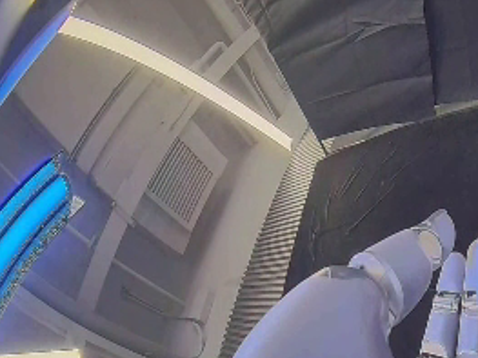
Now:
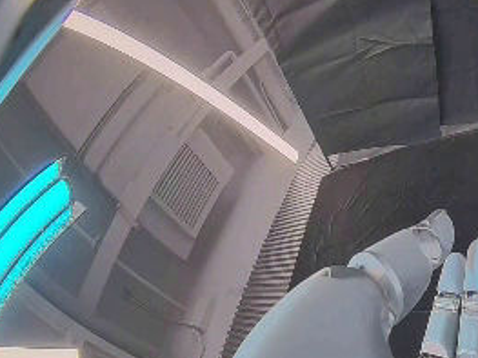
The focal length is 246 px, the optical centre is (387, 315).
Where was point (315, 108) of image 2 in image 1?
[308, 93]
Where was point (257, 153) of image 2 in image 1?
[250, 143]
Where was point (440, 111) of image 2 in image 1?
[434, 91]
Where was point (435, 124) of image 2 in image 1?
[429, 103]
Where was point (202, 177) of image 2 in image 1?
[196, 169]
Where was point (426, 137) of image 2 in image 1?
[420, 116]
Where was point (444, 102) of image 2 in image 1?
[437, 81]
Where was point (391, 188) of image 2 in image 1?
[386, 169]
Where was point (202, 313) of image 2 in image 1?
[201, 305]
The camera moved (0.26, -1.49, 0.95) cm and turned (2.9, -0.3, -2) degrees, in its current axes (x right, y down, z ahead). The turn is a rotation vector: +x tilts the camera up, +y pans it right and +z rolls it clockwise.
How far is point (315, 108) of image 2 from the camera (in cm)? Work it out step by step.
Same point in image 1: (308, 93)
Lens distortion: too large to triangulate
Estimated depth ≈ 106.3 cm
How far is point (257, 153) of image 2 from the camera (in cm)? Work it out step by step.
Same point in image 1: (250, 143)
Lens distortion: too large to triangulate
Estimated depth ≈ 195.5 cm
